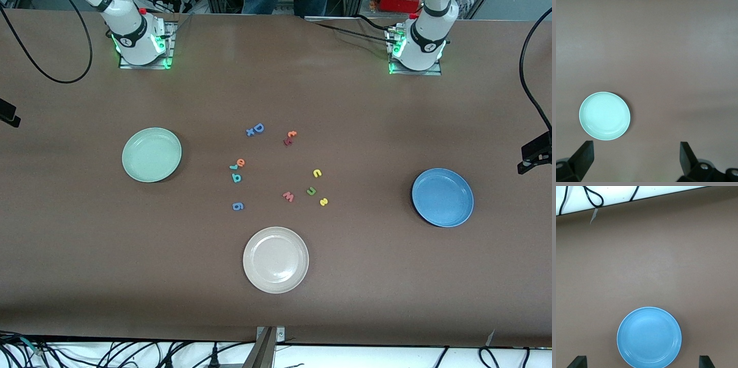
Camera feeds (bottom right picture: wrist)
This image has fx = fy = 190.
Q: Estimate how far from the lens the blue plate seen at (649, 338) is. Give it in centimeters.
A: That's 58.8 centimeters.
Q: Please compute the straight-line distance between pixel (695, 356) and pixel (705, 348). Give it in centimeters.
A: 4.1 centimeters
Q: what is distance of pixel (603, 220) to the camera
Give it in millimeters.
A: Depth: 626 millimeters.
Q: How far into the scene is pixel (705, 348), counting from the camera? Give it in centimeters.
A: The camera is 58.6 centimeters from pixel (705, 348).
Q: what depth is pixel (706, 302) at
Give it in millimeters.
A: Roughly 597 millimeters.
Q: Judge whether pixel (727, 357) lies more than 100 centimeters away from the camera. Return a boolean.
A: False
